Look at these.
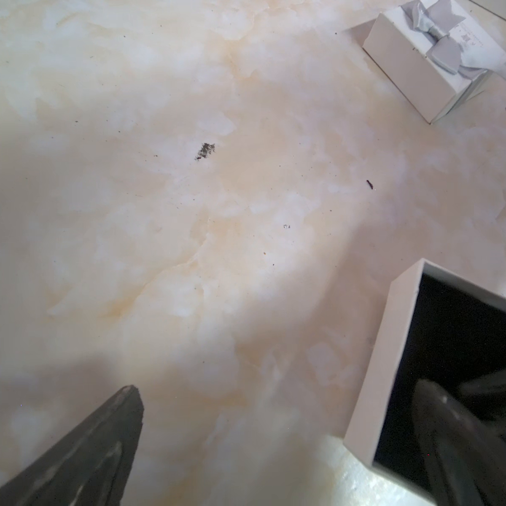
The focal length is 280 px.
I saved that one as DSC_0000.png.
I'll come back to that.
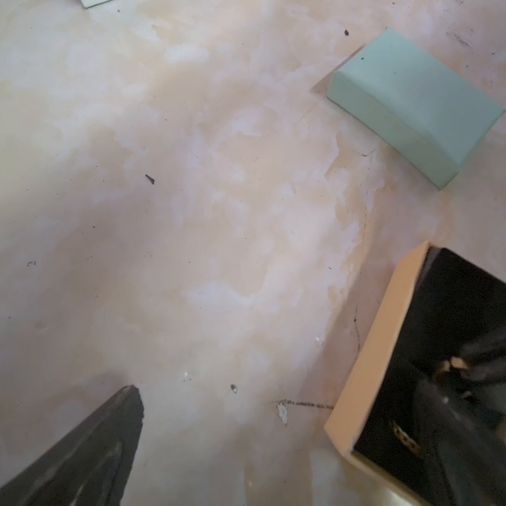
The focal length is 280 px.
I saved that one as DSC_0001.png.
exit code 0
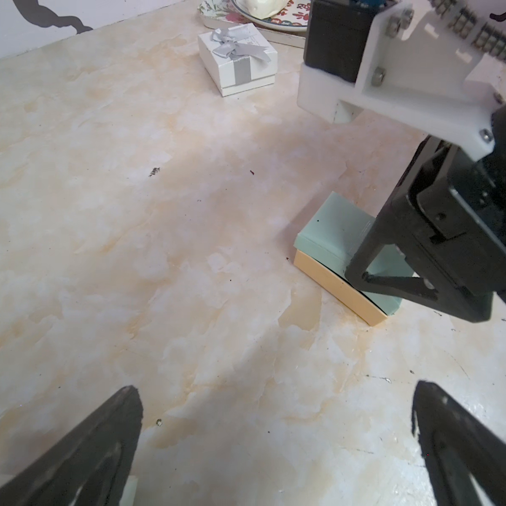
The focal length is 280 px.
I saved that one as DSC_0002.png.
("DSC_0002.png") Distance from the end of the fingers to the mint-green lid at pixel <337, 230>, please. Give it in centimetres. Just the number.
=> 12.9
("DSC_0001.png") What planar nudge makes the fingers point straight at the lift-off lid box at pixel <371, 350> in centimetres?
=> right 3.8 and up 0.1
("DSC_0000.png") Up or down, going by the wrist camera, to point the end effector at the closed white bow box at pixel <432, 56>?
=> up
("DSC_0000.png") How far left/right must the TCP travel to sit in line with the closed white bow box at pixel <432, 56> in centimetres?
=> right 10.3
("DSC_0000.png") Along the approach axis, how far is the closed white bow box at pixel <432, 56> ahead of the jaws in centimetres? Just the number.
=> 15.4
